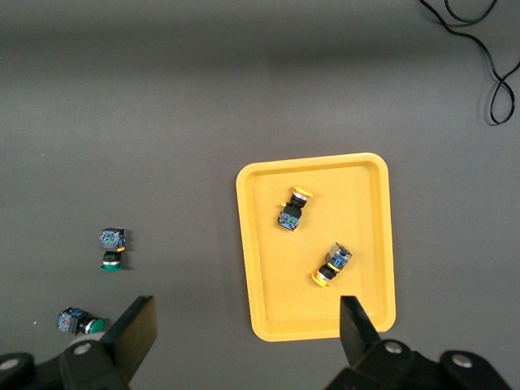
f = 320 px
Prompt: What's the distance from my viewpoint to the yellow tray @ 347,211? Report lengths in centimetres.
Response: 57.6 centimetres

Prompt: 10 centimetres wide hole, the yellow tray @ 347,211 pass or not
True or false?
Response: False

